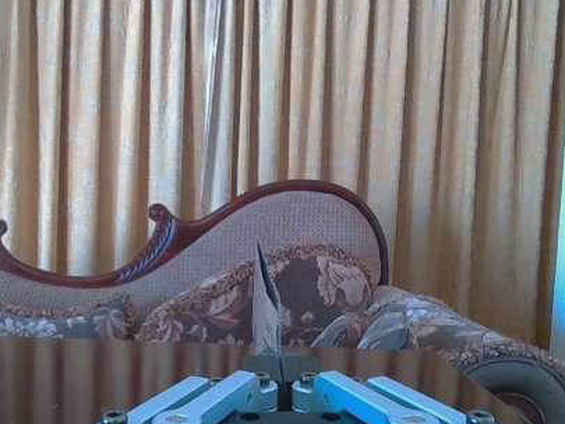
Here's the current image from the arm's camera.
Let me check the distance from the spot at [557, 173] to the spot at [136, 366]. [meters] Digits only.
2.4
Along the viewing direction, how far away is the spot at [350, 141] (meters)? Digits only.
2.5
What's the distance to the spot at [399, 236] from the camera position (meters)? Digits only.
2.5
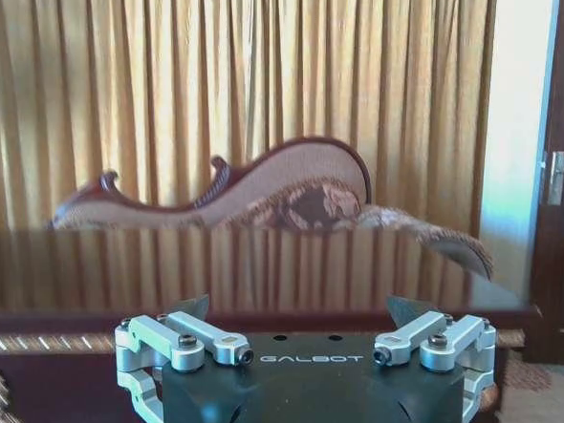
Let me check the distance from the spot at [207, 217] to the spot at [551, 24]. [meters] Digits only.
1.8
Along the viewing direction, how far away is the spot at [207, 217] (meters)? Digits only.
1.9
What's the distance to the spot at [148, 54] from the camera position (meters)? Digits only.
2.4
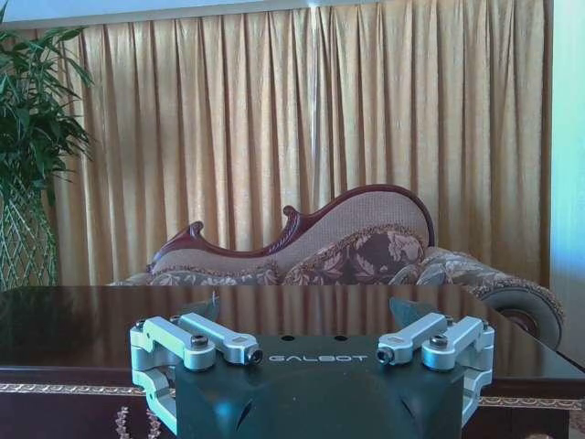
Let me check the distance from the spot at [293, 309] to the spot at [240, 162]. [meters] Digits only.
2.0
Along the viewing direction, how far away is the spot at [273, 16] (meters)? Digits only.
2.5
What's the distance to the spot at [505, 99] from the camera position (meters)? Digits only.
2.5
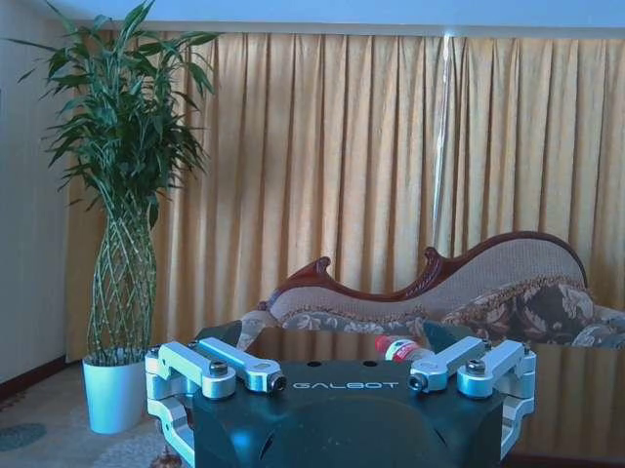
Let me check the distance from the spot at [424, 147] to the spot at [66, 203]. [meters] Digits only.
2.5
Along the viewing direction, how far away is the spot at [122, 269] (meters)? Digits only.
1.9
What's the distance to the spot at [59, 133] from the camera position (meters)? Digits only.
2.4
